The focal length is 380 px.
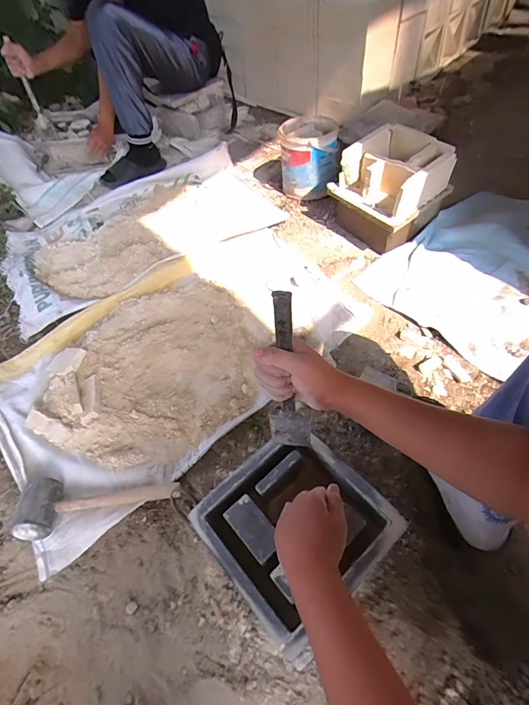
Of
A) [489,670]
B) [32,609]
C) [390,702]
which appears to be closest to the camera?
[390,702]

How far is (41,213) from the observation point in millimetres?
1288

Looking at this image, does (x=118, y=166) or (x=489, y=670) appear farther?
(x=118, y=166)

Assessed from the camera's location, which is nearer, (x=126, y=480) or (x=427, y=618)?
(x=427, y=618)

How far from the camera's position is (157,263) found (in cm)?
106.9

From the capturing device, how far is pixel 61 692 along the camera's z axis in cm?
58.8

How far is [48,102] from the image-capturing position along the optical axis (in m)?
1.727

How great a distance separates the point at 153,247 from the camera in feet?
3.574

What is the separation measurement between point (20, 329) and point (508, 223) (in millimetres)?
1402

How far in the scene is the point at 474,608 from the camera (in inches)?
23.39

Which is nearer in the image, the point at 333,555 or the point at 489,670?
the point at 333,555

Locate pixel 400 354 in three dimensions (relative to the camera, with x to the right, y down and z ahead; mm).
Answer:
(317, 4, 883)

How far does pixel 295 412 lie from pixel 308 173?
871 millimetres

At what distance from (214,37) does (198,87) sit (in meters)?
0.151

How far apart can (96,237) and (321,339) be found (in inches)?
30.74

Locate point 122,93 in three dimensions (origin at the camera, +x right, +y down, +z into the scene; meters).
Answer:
(-0.436, -0.795, 1.165)

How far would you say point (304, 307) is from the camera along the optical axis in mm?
1003

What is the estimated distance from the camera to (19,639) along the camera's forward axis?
2.059 feet

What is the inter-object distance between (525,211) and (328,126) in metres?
0.640

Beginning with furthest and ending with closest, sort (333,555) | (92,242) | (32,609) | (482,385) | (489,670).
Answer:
(92,242) → (482,385) → (32,609) → (489,670) → (333,555)

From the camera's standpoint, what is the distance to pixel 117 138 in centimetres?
138.2

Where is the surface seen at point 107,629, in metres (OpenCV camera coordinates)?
(-0.260, 0.459, 0.629)

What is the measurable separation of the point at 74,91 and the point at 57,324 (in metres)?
1.268
